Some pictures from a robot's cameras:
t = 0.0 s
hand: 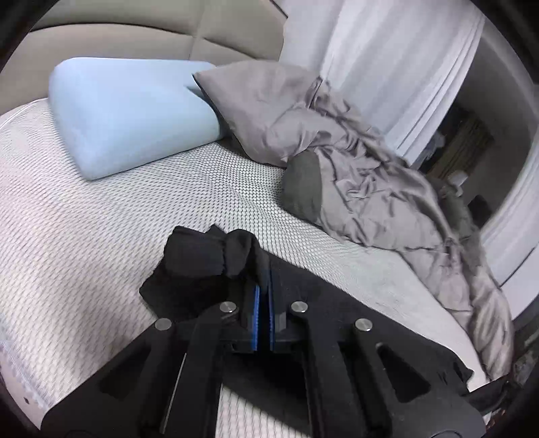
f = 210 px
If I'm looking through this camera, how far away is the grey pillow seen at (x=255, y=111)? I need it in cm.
47.8 centimetres
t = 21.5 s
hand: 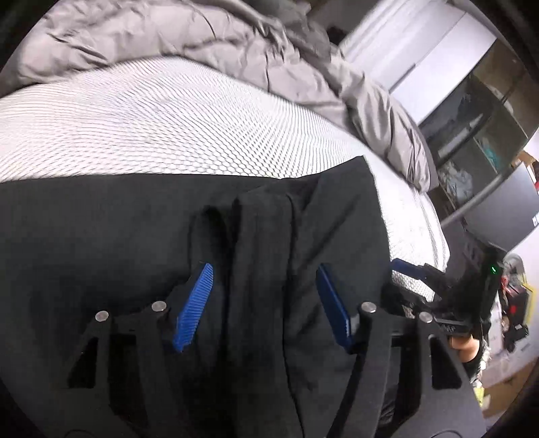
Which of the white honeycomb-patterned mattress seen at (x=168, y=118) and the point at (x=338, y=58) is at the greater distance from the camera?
the point at (x=338, y=58)
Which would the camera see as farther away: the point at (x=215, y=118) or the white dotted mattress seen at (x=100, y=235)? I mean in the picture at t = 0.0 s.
the point at (x=215, y=118)
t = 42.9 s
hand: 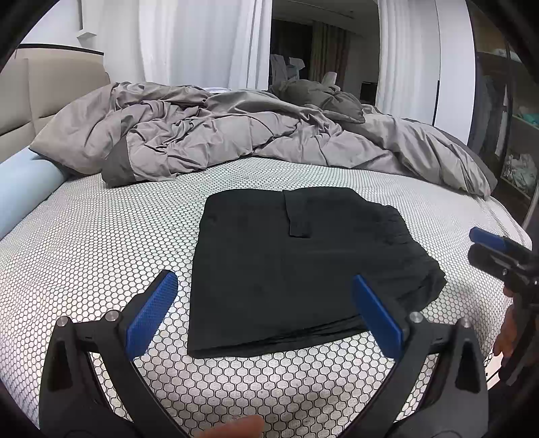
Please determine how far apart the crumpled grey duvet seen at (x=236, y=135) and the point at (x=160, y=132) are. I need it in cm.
28.7 centimetres
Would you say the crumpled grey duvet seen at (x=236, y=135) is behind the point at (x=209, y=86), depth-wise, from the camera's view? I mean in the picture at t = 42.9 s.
nope
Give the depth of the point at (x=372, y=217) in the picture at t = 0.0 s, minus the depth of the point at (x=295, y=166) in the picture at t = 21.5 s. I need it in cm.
10.9 centimetres
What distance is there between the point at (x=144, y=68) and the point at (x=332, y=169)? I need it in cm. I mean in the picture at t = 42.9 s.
194.7 centimetres
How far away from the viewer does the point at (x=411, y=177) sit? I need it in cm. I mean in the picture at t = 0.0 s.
56.2 centimetres
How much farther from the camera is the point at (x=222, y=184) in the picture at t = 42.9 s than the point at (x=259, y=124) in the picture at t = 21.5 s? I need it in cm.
19.4 centimetres
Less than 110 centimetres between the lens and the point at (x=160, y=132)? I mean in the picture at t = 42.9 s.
yep
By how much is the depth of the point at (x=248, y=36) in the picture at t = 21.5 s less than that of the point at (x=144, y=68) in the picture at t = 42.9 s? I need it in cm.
94.0 centimetres
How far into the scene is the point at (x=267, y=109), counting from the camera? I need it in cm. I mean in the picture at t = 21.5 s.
41.0 centimetres
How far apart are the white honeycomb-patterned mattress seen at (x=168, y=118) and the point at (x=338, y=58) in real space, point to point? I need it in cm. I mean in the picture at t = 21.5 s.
54.6 centimetres
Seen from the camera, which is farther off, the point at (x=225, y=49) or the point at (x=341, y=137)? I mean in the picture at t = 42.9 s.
the point at (x=225, y=49)
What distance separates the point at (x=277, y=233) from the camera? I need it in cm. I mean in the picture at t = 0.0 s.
37.5 centimetres
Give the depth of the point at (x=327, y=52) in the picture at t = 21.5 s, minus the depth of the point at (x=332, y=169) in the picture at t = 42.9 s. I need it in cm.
-19.7 centimetres
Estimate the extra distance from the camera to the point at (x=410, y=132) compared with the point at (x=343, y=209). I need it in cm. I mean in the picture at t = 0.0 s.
83.6 centimetres
